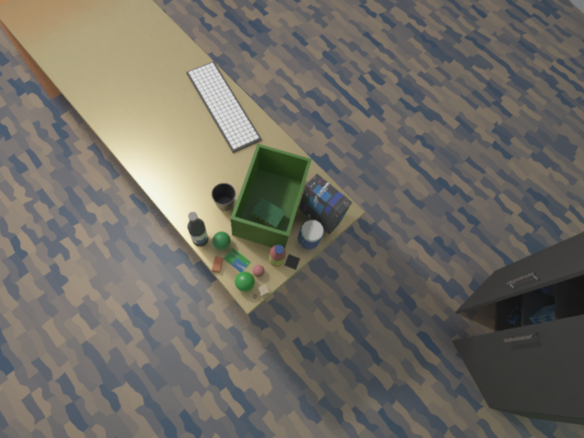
Judging from the image, how far is the box near (x=324, y=203) from the ball near (x=245, y=281)? No need to be exact. 0.4 meters
From where this photo was taken, how far away is the bottle near (x=197, y=230)? No need to be exact. 1.4 meters
Can you see whether the box near (x=324, y=203) or the point at (x=238, y=122) is farther from the camera? The point at (x=238, y=122)
What's the camera's distance to the ball near (x=245, y=281)? No need to be exact. 1.4 meters
What's the depth to the point at (x=224, y=40)? No need to be exact. 2.6 meters
Where along the depth axis is the point at (x=227, y=58), counting from the camera? No need to be exact. 2.6 meters
What depth does the camera see the point at (x=64, y=199) at? No need to be exact. 2.2 meters
